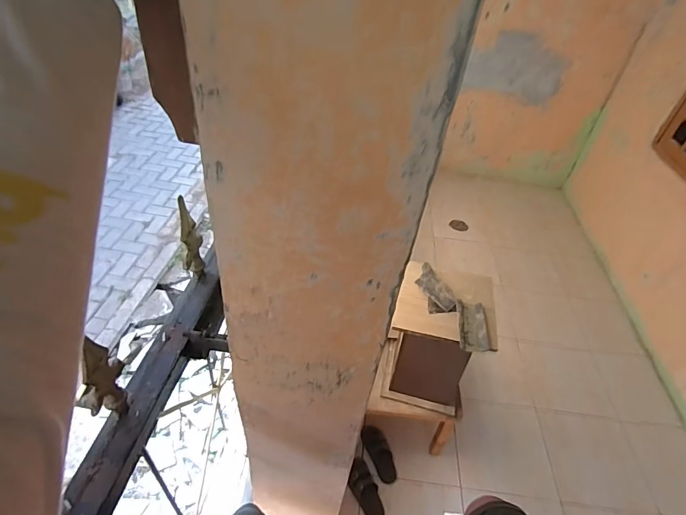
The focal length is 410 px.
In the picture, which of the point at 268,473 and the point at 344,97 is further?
the point at 268,473

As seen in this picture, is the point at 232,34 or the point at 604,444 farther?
the point at 604,444

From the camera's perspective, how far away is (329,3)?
0.246m

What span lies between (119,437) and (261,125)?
0.381 m

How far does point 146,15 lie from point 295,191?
16.6 cm

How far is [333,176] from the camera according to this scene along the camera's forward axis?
328mm

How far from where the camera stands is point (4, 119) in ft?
0.610

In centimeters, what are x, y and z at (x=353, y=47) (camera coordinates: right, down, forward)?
(0.7, -13.4, 26.3)

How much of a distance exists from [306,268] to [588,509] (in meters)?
1.830

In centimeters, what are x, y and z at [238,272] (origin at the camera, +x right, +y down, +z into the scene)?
(-10.2, 1.4, 40.3)

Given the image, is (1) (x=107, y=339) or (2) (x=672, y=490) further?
(1) (x=107, y=339)

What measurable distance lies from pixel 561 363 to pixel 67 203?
2.361 m

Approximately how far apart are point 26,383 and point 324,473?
0.649 m

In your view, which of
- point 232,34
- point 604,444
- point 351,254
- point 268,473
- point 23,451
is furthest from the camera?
point 604,444

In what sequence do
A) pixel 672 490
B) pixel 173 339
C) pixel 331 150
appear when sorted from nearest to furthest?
1. pixel 331 150
2. pixel 173 339
3. pixel 672 490

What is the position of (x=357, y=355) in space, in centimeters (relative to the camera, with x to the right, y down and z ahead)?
(1.7, 11.5, 48.6)

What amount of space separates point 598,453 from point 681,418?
22.33 inches

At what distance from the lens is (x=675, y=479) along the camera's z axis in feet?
5.234

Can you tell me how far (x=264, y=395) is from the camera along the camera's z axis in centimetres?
55.7

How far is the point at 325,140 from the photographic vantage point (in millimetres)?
307

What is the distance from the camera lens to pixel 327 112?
0.959ft

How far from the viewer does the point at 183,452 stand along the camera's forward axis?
1.791m

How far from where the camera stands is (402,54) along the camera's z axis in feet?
0.871
